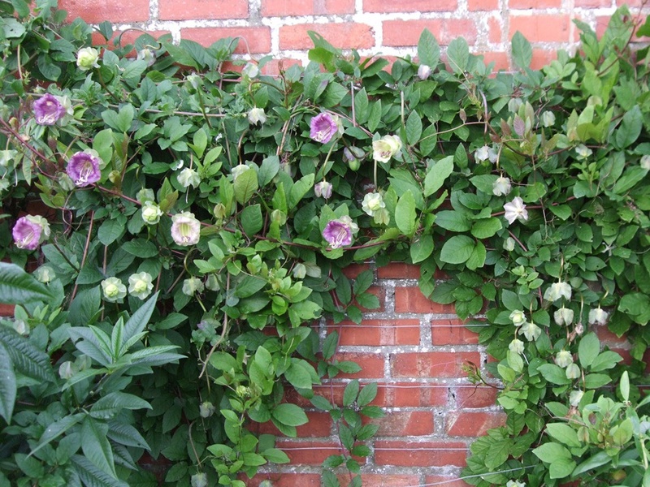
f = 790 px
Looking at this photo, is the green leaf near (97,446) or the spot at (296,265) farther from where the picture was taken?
the spot at (296,265)

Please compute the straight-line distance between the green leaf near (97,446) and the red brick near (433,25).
around 1.19 m

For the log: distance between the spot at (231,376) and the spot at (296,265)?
around 0.29 m

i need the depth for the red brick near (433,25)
around 1.87 m

